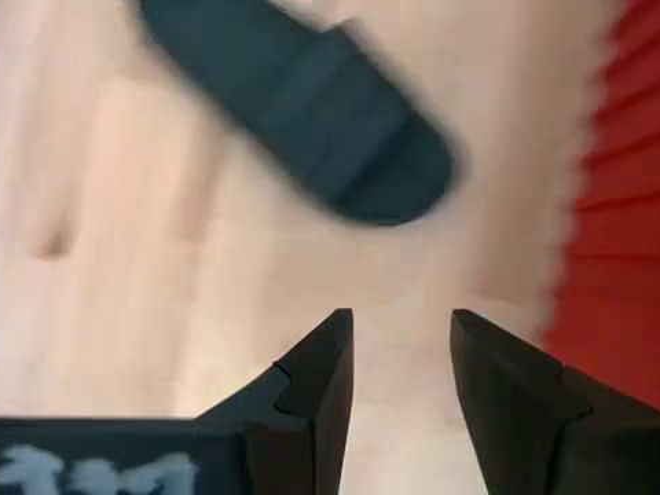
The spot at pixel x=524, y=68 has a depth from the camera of 0.31m.
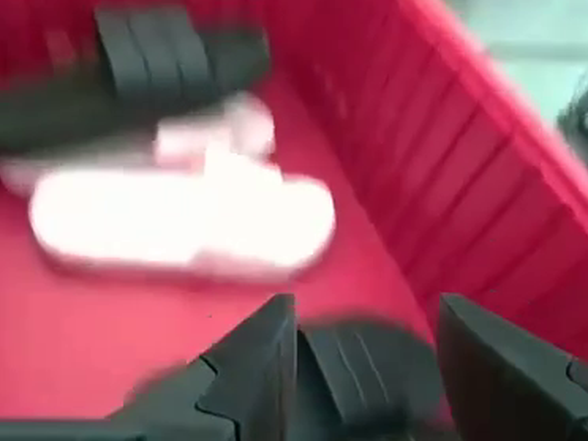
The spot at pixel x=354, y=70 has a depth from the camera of 0.48m.
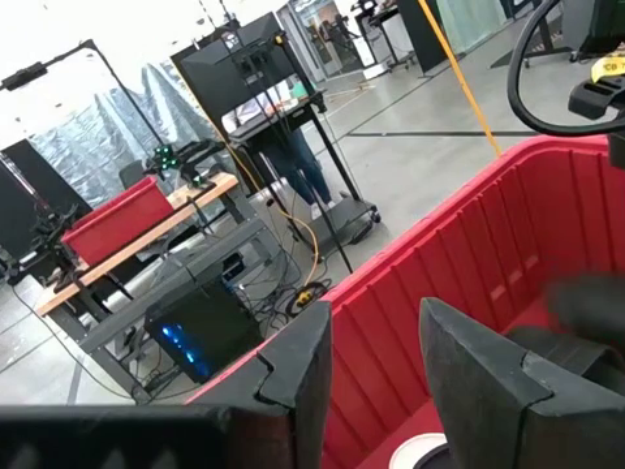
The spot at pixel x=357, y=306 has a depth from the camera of 0.41m.
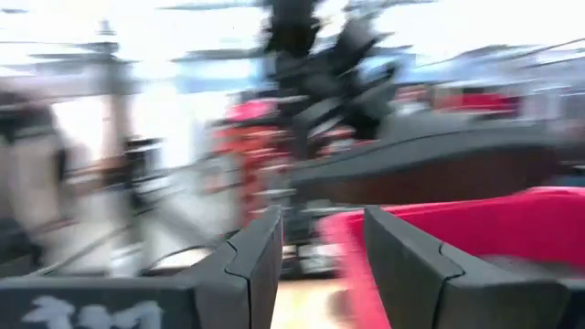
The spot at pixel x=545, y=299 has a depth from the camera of 0.04m.
